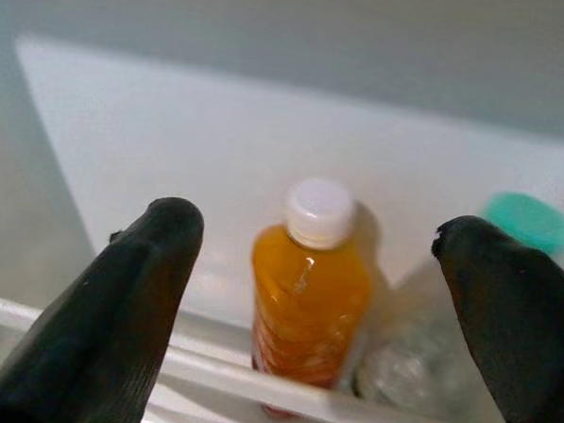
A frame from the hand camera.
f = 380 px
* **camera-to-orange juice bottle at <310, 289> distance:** 0.170 m
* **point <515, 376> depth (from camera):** 0.068 m
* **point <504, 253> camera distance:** 0.077 m
